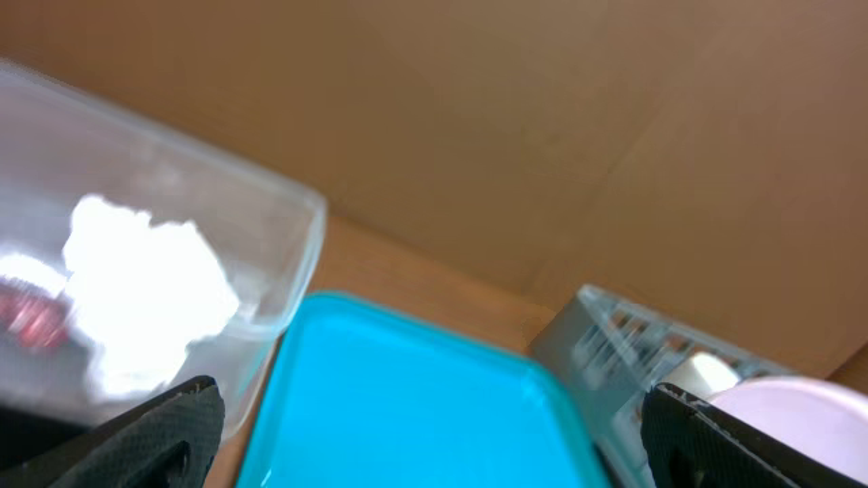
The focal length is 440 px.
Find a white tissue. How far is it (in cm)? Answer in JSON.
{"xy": [149, 290], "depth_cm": 27.9}
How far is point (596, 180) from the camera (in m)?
0.624
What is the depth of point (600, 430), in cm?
42.8
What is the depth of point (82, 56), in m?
0.514
